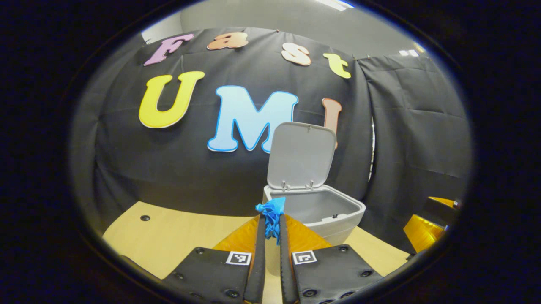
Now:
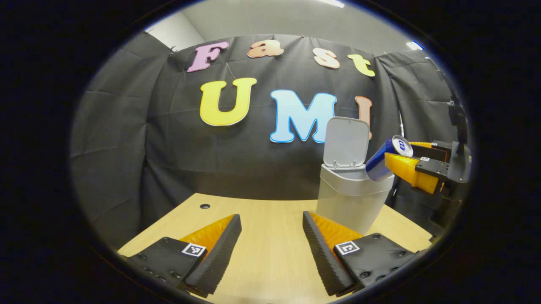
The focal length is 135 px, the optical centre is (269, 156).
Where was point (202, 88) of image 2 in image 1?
[148, 82]
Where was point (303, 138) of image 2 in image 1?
[249, 147]
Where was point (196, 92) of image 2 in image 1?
[142, 87]
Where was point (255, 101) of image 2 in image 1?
[199, 98]
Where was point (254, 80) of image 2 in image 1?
[202, 74]
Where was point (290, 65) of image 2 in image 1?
[250, 58]
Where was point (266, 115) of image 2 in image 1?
[208, 117]
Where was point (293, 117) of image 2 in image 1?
[238, 119]
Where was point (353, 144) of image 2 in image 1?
[311, 158]
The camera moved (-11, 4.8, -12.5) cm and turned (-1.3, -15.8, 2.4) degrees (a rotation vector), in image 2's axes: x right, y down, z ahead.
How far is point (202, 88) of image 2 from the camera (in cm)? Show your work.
Match in image 1: (148, 82)
Lens distortion: too large to triangulate
Depth by eye ≈ 63.8 cm
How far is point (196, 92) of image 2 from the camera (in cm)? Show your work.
Match in image 1: (142, 87)
Lens distortion: too large to triangulate
Depth by eye ≈ 65.2 cm
